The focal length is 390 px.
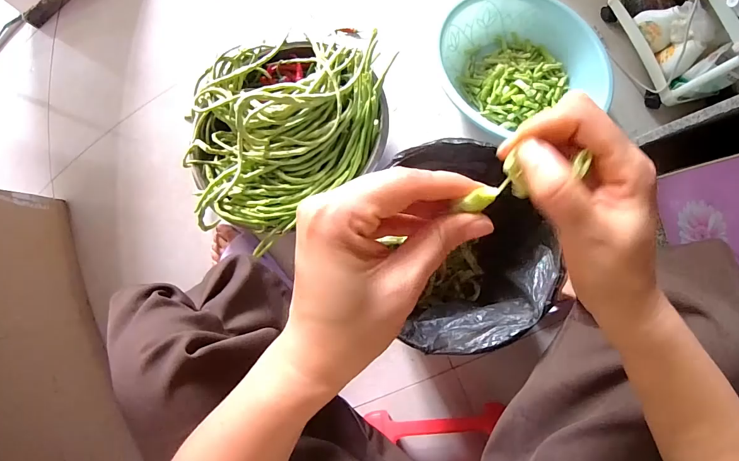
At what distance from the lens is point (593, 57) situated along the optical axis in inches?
24.48

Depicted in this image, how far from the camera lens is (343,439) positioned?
16.86 inches

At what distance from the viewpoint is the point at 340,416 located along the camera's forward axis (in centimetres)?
43.9

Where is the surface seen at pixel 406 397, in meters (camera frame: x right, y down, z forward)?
(0.065, 0.325, 0.705)

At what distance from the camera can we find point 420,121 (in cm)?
72.6

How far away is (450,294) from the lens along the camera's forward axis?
0.662 metres

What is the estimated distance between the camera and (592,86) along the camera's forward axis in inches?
25.61

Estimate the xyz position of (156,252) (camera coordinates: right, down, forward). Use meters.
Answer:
(-0.478, 0.031, 0.771)

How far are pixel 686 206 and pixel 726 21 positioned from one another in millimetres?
378

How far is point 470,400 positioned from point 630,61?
2.875ft

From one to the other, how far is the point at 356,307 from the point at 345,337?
0.60 inches

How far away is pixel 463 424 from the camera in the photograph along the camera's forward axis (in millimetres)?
631

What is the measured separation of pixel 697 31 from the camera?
1.700ft

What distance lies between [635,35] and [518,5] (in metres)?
0.298

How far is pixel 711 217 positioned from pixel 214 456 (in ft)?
2.252

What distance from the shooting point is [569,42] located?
655 millimetres

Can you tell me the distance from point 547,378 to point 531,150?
35.5 cm

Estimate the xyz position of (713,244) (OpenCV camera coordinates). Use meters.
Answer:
(0.364, -0.001, 0.295)
